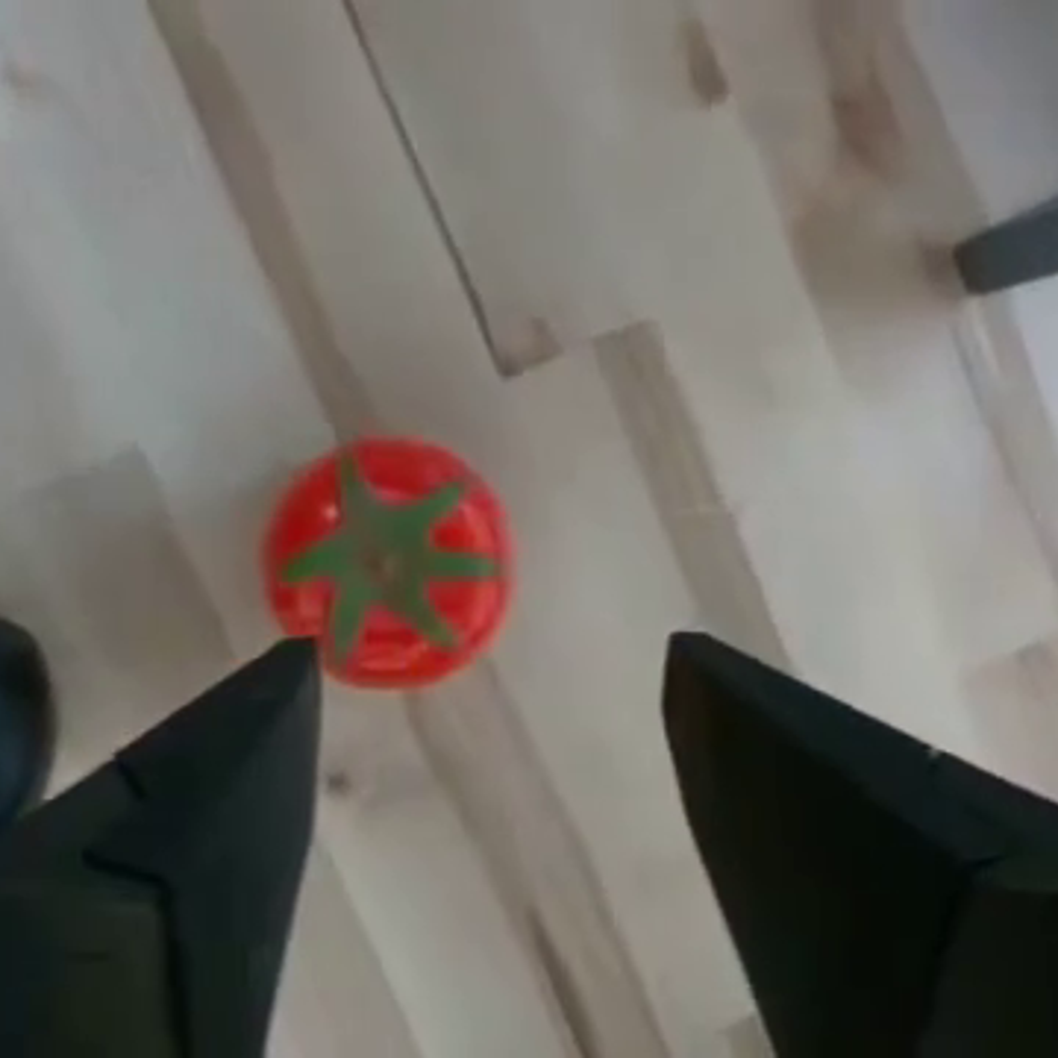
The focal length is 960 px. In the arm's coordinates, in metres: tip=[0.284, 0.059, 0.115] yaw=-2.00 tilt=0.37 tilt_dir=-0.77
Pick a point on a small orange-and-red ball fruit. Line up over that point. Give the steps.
Small orange-and-red ball fruit: pixel (386, 556)
Spot straight below the gripper: (427, 611)
Gap right in the image ~ -0.007 m
Gap up in the image ~ 0.011 m
Image right, in the arm's axes = (cos(yaw), sin(yaw)) = (cos(-2.00), sin(-2.00)) = (-0.416, -0.909)
Image up, in the arm's axes = (-sin(yaw), cos(yaw)) = (0.909, -0.416)
Move = gap right * image right + gap up * image up = -0.007 * (-0.416, -0.909) + 0.011 * (0.909, -0.416) = (0.013, 0.002) m
Target = tip + move = (0.284, 0.059) + (0.013, 0.002) = (0.297, 0.061) m
Distance to move = sqrt(0.013**2 + 0.002**2) = 0.013 m
Already lined up (within 0.02 m)? 0.013 < 0.02, so yes
